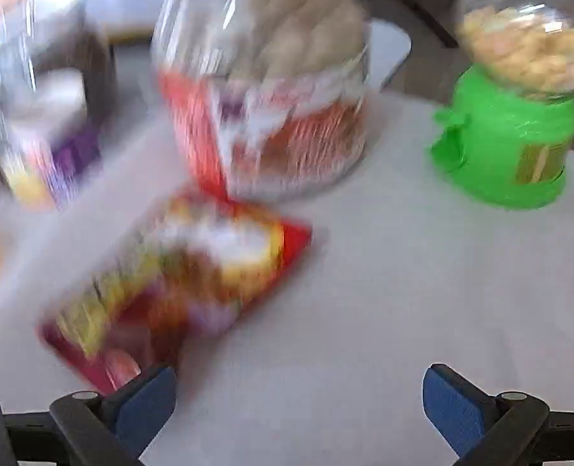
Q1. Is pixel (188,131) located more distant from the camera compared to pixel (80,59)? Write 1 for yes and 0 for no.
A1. 0

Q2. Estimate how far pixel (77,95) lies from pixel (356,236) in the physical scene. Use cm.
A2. 28.3

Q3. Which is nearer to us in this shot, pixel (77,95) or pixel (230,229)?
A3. pixel (230,229)

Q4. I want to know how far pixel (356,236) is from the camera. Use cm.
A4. 24.7

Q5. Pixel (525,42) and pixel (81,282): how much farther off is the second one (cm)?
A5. 4.9

